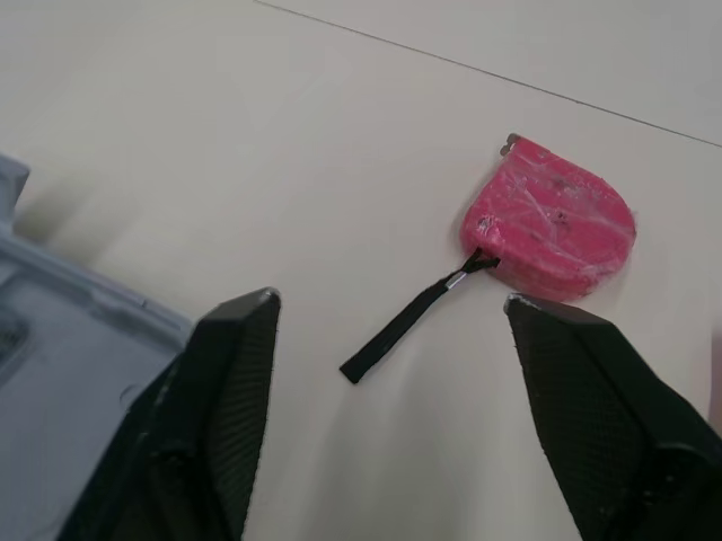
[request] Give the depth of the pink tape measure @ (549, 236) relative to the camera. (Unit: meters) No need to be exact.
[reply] Maybe 0.18 m.
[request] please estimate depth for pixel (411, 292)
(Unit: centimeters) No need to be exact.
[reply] Maybe 18 cm.
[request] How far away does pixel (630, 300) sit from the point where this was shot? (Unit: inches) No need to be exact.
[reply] Roughly 7 in from the viewpoint.
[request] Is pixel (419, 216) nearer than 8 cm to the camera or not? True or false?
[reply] false
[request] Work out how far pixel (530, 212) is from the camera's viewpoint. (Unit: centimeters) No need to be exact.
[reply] Approximately 18 cm.
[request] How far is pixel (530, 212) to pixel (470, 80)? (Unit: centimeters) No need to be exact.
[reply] I'd say 11 cm.
